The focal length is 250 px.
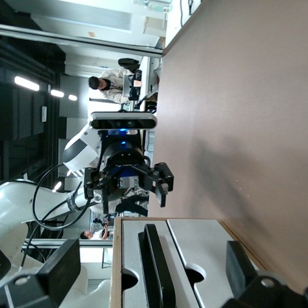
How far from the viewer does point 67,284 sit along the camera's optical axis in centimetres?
13.4

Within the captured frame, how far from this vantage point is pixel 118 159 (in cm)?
42.9

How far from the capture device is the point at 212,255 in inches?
13.48

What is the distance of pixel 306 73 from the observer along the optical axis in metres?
0.28

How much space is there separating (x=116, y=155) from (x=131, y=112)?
8.3cm

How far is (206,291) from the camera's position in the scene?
0.868 ft

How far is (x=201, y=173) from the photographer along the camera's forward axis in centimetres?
62.3

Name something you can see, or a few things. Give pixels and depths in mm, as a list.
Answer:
- handle (156,266): 259 mm

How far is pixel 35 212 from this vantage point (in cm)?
62.6

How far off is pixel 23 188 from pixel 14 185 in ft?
0.09

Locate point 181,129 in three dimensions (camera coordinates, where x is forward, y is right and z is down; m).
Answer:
(0.866, 0.096, -0.084)

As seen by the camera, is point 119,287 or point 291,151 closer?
point 119,287

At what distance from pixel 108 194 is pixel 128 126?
0.396 feet

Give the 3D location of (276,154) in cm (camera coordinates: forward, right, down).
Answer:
(32.8, 16.7, 0.0)

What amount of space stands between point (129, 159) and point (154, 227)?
13.7 cm

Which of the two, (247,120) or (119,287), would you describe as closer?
(119,287)

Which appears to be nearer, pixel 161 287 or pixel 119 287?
pixel 161 287

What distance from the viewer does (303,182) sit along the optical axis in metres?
0.27
